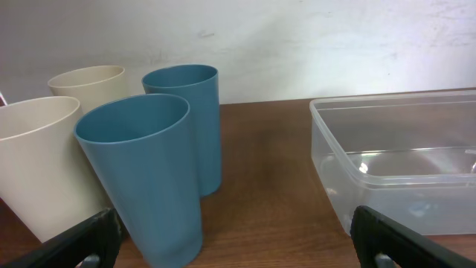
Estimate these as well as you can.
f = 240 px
Question: To keep clear of the cup near (197,90), which way should the gripper head, left or right, from the camera's view?
Answer: Right.

Question: Which side of centre would the container near (394,141) appear on in a copy of this photo wrongly mirrored left-to-right once, right or left?
Answer: Left.

